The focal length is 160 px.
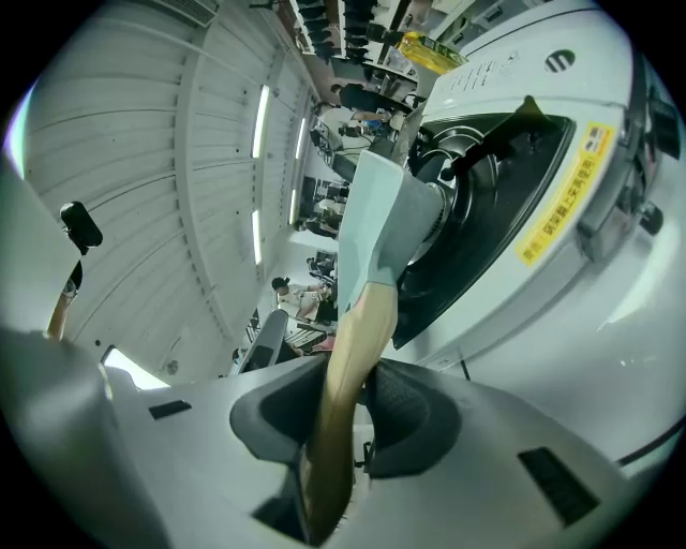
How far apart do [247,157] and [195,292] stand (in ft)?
8.934

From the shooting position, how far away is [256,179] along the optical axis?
309.9 cm

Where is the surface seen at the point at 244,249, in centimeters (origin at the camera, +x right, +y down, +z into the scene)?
(-248.8, -65.5, 358.6)

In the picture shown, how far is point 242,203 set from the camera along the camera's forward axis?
9.707 feet

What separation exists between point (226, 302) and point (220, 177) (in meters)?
2.593

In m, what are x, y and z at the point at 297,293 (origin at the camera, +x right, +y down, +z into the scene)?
(-0.697, 0.255, 2.274)

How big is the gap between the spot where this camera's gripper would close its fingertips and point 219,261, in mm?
3521

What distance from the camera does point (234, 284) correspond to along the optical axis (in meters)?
3.384

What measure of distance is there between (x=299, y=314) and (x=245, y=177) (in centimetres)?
302.2

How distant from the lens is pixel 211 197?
198.4 cm

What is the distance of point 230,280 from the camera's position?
3198mm

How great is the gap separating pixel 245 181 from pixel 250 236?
54.34 inches

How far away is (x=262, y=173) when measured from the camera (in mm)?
3033

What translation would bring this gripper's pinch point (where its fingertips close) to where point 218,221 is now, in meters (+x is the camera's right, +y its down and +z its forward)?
(-2.237, -1.011, 2.222)

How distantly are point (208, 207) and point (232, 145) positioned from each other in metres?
1.159

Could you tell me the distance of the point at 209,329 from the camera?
8.370ft

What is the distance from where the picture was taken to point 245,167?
260.6 centimetres

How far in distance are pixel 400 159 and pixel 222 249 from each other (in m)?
3.262

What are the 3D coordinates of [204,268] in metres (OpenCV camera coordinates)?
(-2.201, -0.111, 2.037)

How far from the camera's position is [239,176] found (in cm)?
252.0
